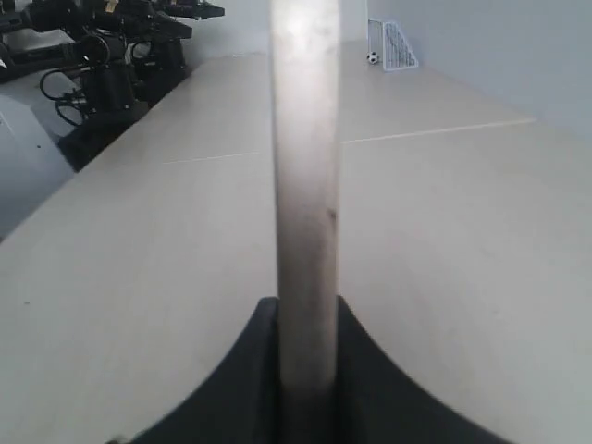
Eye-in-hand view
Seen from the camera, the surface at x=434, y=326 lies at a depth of 30.5 centimeters.
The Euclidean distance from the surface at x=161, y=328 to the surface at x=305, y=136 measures 30.6 centimeters.
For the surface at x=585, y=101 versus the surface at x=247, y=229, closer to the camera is the surface at x=247, y=229.
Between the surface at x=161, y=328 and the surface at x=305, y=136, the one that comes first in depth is the surface at x=305, y=136.
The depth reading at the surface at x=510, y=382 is 25.7 centimeters.
